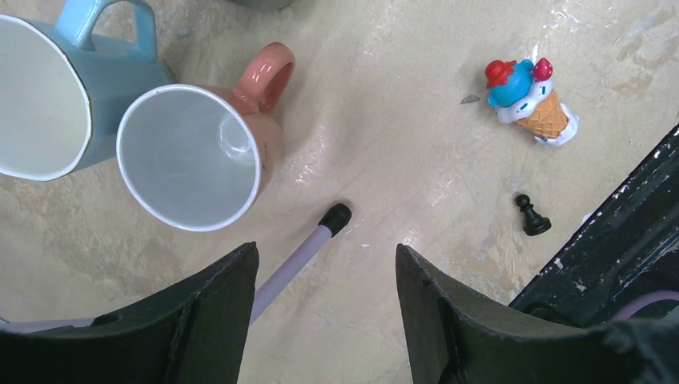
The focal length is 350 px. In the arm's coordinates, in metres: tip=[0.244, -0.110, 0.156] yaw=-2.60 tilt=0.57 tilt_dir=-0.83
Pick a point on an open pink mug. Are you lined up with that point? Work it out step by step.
Open pink mug: pixel (191, 155)
Where the gripper would land: (355, 176)
Gap right in the image ≈ -0.110 m
Gap up in the image ≈ 0.023 m
Image right, in the arm's axes = (cos(yaw), sin(yaw)) = (cos(-2.60), sin(-2.60)) = (-0.857, -0.516)
Image up, in the arm's axes = (-sin(yaw), cos(yaw)) = (0.516, -0.857)
Move = gap right · image right + gap up · image up = -0.110 · (-0.857, -0.516) + 0.023 · (0.516, -0.857) = (0.106, 0.037) m
Goal = tip + move = (0.244, -0.110) + (0.106, 0.037) = (0.350, -0.073) m
Length of the move = √(0.106² + 0.037²) = 0.112 m
Lined up (within 0.02 m)? 0.112 ≥ 0.02, so no
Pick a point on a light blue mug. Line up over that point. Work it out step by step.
Light blue mug: pixel (48, 96)
Where the gripper would land: (355, 176)
Gap right in the image ≈ -0.164 m
Gap up in the image ≈ 0.063 m
Image right, in the arm's axes = (cos(yaw), sin(yaw)) = (cos(-2.60), sin(-2.60)) = (-0.857, -0.516)
Image up, in the arm's axes = (-sin(yaw), cos(yaw)) = (0.516, -0.857)
Move = gap right · image right + gap up · image up = -0.164 · (-0.857, -0.516) + 0.063 · (0.516, -0.857) = (0.173, 0.031) m
Goal = tip + move = (0.244, -0.110) + (0.173, 0.031) = (0.417, -0.079) m
Length of the move = √(0.173² + 0.031²) = 0.176 m
Lined up before the move (within 0.02 m)? 0.176 ≥ 0.02, so no
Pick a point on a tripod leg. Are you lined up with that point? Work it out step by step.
Tripod leg: pixel (300, 256)
Where the gripper would land: (355, 176)
Gap right in the image ≈ -0.035 m
Gap up in the image ≈ -0.052 m
Image right, in the arm's axes = (cos(yaw), sin(yaw)) = (cos(-2.60), sin(-2.60)) = (-0.857, -0.516)
Image up, in the arm's axes = (-sin(yaw), cos(yaw)) = (0.516, -0.857)
Move = gap right · image right + gap up · image up = -0.035 · (-0.857, -0.516) + (-0.052) · (0.516, -0.857) = (0.003, 0.063) m
Goal = tip + move = (0.244, -0.110) + (0.003, 0.063) = (0.247, -0.047) m
Length of the move = √(0.003² + 0.063²) = 0.063 m
Lined up (within 0.02 m)? 0.063 ≥ 0.02, so no
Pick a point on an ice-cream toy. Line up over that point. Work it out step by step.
Ice-cream toy: pixel (528, 96)
Where the gripper would land: (355, 176)
Gap right in the image ≈ 0.115 m
Gap up in the image ≈ 0.066 m
Image right, in the arm's axes = (cos(yaw), sin(yaw)) = (cos(-2.60), sin(-2.60)) = (-0.857, -0.516)
Image up, in the arm's axes = (-sin(yaw), cos(yaw)) = (0.516, -0.857)
Move = gap right · image right + gap up · image up = 0.115 · (-0.857, -0.516) + 0.066 · (0.516, -0.857) = (-0.064, -0.116) m
Goal = tip + move = (0.244, -0.110) + (-0.064, -0.116) = (0.180, -0.226) m
Length of the move = √((-0.064)² + (-0.116)²) = 0.132 m
Lined up before the move (within 0.02 m)? 0.132 ≥ 0.02, so no
